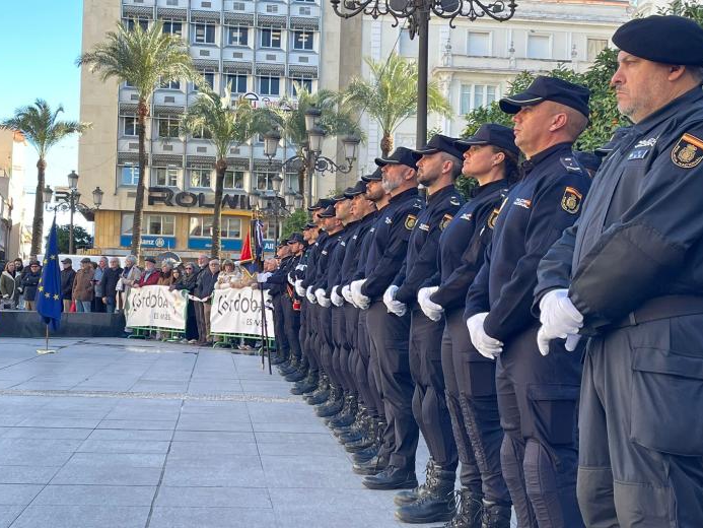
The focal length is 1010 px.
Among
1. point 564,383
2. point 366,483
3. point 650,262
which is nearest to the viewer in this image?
point 650,262

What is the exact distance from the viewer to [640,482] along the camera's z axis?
321cm

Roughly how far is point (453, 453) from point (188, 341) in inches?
697

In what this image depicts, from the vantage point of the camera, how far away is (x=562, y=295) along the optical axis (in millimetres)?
3559

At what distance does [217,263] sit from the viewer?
2260 cm

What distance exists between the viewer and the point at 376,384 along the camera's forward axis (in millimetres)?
7654

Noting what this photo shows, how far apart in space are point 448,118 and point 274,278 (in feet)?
105

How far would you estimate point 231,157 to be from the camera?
66569 millimetres

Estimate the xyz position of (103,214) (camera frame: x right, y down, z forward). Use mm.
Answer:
(-16133, -3207, 65885)

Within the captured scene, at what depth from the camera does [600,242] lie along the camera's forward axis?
10.9ft

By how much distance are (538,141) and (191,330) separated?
19586 mm

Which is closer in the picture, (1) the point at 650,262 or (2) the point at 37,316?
(1) the point at 650,262

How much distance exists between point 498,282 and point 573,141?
0.81 metres

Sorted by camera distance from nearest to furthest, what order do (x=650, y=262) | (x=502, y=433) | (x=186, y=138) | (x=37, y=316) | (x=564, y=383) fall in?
(x=650, y=262) < (x=564, y=383) < (x=502, y=433) < (x=37, y=316) < (x=186, y=138)

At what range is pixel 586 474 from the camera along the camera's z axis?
11.4ft

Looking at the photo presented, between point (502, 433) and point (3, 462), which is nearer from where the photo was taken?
point (502, 433)

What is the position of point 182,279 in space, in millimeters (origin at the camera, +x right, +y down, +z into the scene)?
(-4059, 377, 24191)

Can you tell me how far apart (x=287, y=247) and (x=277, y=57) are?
5273 centimetres

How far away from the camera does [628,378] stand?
3.28 meters

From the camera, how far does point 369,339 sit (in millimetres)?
7885

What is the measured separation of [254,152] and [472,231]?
61.9m

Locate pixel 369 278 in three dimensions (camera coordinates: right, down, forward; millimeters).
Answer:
(134, 108, 7382)

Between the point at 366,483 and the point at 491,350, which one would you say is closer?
the point at 491,350
